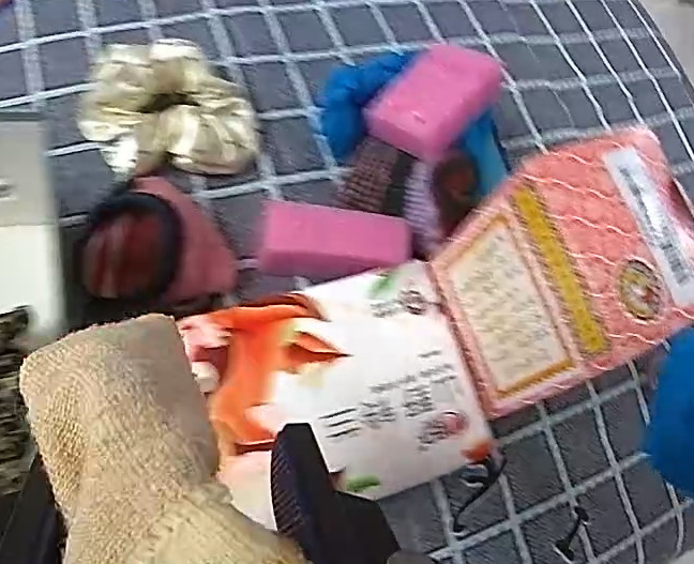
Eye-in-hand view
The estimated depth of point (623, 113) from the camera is 18.4 inches.
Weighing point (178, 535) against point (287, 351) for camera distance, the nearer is point (178, 535).
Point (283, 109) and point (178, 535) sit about 13.0 inches from each other.
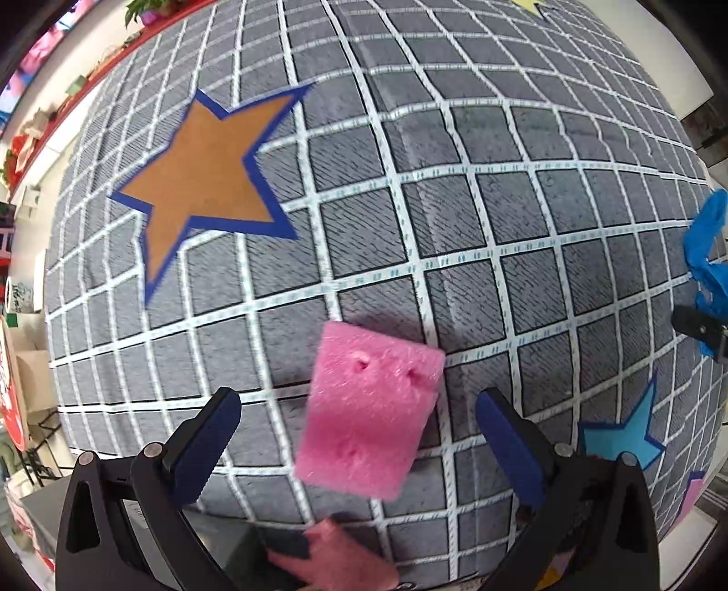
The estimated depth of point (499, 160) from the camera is 5.1 inches.
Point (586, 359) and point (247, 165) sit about 9.3 inches from each other.
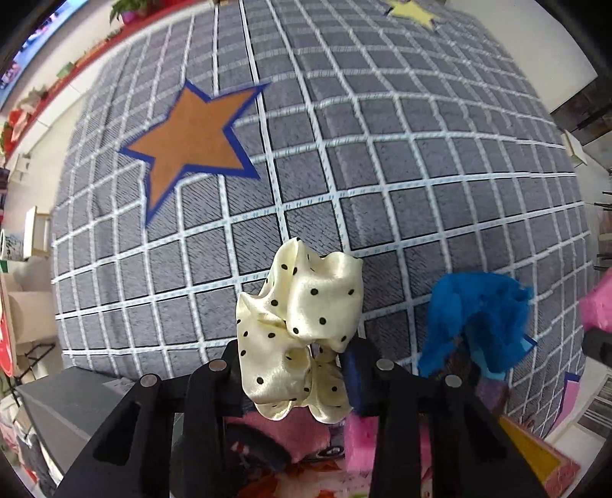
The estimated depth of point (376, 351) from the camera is 3.4 inches.
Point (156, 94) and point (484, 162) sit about 12.1 inches from each other.
